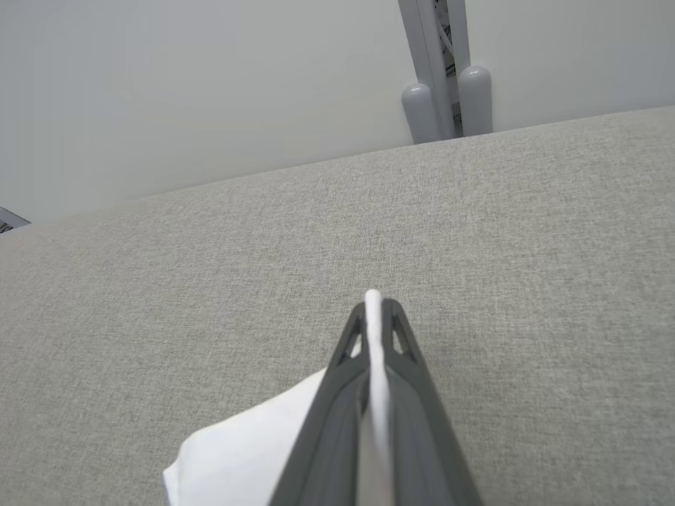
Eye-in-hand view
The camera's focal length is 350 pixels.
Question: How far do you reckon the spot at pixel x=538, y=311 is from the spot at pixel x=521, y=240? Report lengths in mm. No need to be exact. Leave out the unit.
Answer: 35

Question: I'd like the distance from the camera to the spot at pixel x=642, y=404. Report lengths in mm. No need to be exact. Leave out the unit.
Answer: 95

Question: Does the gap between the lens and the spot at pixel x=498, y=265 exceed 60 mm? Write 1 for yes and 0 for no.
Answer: 1

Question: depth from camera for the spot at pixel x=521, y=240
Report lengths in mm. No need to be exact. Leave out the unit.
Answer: 145

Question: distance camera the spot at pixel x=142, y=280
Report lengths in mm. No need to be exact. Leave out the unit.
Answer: 236

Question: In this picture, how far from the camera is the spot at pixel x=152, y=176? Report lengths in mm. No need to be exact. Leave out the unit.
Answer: 665

